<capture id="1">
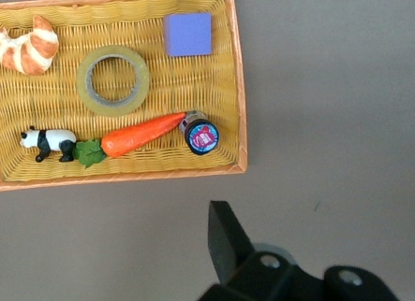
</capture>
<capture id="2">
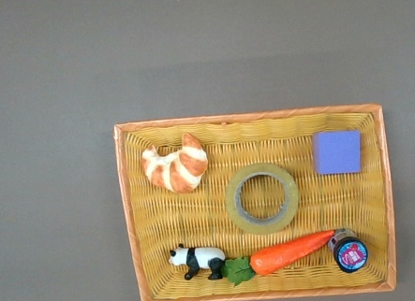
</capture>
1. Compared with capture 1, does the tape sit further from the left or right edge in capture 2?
Left.
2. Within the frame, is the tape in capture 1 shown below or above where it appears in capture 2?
Above.
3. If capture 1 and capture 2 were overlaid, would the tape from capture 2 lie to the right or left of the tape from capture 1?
Right.
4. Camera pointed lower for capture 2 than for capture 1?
No.
